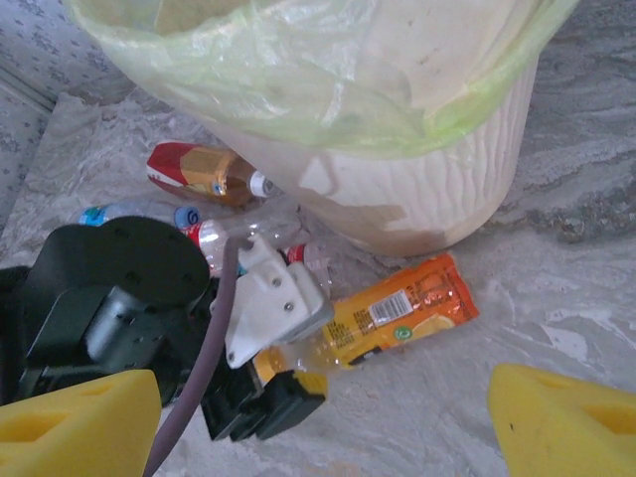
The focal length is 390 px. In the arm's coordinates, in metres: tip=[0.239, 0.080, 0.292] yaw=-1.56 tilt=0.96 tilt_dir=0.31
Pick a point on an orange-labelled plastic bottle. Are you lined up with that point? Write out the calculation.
Orange-labelled plastic bottle: at (402, 310)
Going straight down, the gripper lands at: (454, 414)
Error right in the picture ≈ -0.021 m
Error up in the picture ≈ 0.076 m
Picture right, in the arm's axes = (cos(yaw), sin(yaw)) = (cos(-1.56), sin(-1.56)) = (0.011, -1.000)
Picture up, in the arm's axes = (-sin(yaw), cos(yaw)) = (1.000, 0.011)
Move = error right × picture right + error up × picture up = -0.021 × (0.011, -1.000) + 0.076 × (1.000, 0.011) = (0.076, 0.022) m
Goal = tip + move = (0.239, 0.080) + (0.076, 0.022) = (0.315, 0.102) m
Length of the move = √(0.076² + 0.022²) = 0.079 m
Lined up (within 0.02 m)? 0.079 ≥ 0.02, so no
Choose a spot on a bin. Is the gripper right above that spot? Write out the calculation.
Bin: at (447, 189)
Going straight down, the gripper lands at: (454, 414)
Error right in the picture ≈ 0.031 m
Error up in the picture ≈ 0.138 m
Picture right, in the arm's axes = (cos(yaw), sin(yaw)) = (cos(-1.56), sin(-1.56)) = (0.011, -1.000)
Picture up, in the arm's axes = (-sin(yaw), cos(yaw)) = (1.000, 0.011)
Move = error right × picture right + error up × picture up = 0.031 × (0.011, -1.000) + 0.138 × (1.000, 0.011) = (0.138, -0.029) m
Goal = tip + move = (0.239, 0.080) + (0.138, -0.029) = (0.377, 0.051) m
Length of the move = √(0.138² + (-0.029)²) = 0.141 m
Lined up (within 0.02 m)? 0.141 ≥ 0.02, so no
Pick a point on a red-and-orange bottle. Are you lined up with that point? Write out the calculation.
Red-and-orange bottle: at (199, 170)
Going straight down, the gripper lands at: (454, 414)
Error right in the picture ≈ -0.242 m
Error up in the picture ≈ 0.272 m
Picture right, in the arm's axes = (cos(yaw), sin(yaw)) = (cos(-1.56), sin(-1.56)) = (0.011, -1.000)
Picture up, in the arm's axes = (-sin(yaw), cos(yaw)) = (1.000, 0.011)
Move = error right × picture right + error up × picture up = -0.242 × (0.011, -1.000) + 0.272 × (1.000, 0.011) = (0.269, 0.245) m
Goal = tip + move = (0.239, 0.080) + (0.269, 0.245) = (0.508, 0.325) m
Length of the move = √(0.269² + 0.245²) = 0.364 m
Lined up (within 0.02 m)? 0.364 ≥ 0.02, so no
